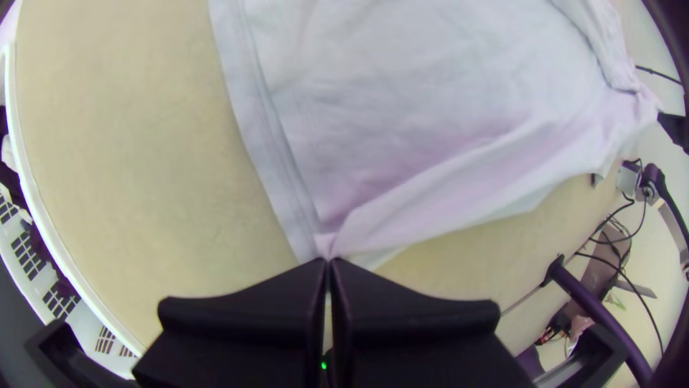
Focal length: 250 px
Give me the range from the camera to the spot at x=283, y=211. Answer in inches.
~6.5 in
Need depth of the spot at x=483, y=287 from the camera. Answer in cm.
~23.4 cm
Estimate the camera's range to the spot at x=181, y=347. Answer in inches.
~1.5 in
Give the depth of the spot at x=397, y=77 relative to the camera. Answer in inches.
~5.5 in
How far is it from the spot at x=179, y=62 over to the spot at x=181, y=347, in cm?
~15.4 cm
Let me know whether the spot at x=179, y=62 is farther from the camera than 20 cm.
No
